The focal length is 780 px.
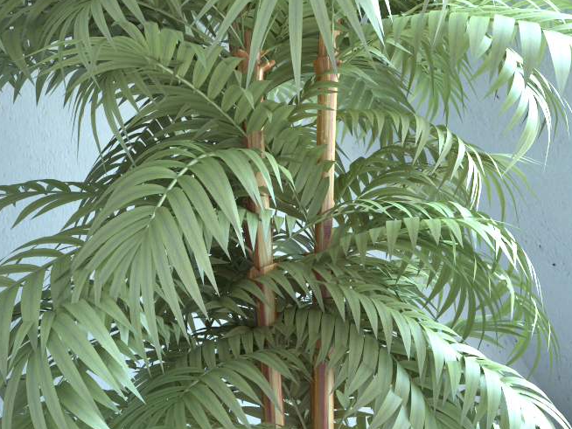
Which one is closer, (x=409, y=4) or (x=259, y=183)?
(x=259, y=183)

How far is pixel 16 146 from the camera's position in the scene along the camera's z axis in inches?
73.4

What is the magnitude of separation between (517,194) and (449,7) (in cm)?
118

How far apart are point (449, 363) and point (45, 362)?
1.31 feet

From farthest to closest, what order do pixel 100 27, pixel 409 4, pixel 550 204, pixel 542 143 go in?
pixel 550 204 > pixel 542 143 > pixel 409 4 > pixel 100 27

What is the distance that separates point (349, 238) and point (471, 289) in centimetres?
22

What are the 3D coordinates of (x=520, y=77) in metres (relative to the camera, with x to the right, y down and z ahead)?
(0.24, -0.14, 0.77)

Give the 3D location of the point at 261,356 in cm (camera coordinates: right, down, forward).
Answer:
(-3, 15, 85)

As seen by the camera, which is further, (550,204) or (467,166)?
(550,204)

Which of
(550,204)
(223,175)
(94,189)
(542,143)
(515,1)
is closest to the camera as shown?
(223,175)

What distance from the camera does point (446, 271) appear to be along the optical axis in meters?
1.04

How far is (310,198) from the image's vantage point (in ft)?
3.17

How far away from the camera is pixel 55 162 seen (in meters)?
1.91

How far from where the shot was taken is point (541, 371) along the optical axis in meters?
2.68

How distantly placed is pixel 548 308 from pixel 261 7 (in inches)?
80.6

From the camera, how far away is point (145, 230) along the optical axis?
72cm

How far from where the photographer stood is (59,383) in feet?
2.32

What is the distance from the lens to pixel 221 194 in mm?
731

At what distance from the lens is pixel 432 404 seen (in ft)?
2.62

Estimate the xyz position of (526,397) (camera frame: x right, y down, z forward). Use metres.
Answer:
(0.24, 0.18, 0.77)

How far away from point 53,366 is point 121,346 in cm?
6

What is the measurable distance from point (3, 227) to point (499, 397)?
141cm

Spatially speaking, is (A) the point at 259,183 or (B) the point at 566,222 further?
(B) the point at 566,222
